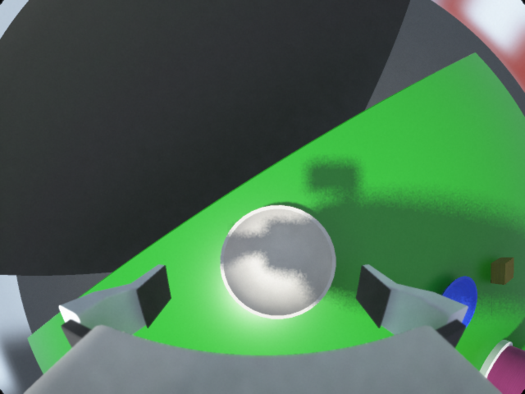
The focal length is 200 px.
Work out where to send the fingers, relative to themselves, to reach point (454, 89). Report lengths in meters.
0.329 m right, 0.222 m up and 0.123 m forward
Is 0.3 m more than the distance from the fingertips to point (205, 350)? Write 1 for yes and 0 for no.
1
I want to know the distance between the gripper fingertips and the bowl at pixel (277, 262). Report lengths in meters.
0.093 m
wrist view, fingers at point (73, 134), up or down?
Up
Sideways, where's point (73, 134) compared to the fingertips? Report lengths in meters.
0.336 m left
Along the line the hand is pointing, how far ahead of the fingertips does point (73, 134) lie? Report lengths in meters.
0.149 m
